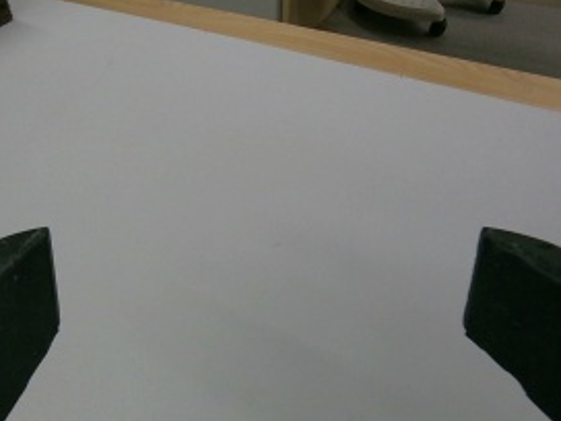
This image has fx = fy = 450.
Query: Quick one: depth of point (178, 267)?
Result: 25 centimetres.
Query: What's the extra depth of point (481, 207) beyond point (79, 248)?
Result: 4 centimetres.
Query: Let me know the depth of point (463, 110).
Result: 37 centimetres.
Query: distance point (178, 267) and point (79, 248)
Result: 6 centimetres.
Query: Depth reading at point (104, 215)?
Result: 27 centimetres.
